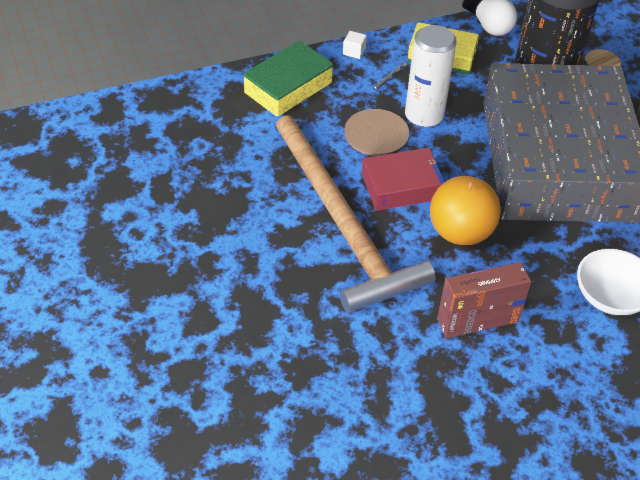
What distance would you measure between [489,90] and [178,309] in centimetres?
51.4

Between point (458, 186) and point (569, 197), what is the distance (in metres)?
0.14

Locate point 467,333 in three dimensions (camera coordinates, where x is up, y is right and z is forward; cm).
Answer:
(-10.5, 16.6, 114.9)

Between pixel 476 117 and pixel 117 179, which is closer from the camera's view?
pixel 117 179

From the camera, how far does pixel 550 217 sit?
1259mm

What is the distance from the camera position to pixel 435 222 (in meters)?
1.21

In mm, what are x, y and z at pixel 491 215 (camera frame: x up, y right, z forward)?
(28, 199, 1188)

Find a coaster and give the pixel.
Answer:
(376, 132)

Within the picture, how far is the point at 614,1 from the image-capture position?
5.116 ft

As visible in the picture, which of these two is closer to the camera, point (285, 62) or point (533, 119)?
point (533, 119)

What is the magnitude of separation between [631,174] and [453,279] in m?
0.28

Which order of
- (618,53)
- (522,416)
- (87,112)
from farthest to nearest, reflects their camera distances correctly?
(618,53)
(87,112)
(522,416)

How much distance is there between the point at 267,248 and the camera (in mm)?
1222

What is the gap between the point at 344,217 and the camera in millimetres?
1225

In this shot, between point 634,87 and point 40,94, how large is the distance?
70.33 inches

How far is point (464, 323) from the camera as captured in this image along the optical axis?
1.13 meters

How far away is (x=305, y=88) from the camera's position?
54.19 inches

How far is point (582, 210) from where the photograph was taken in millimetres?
1249
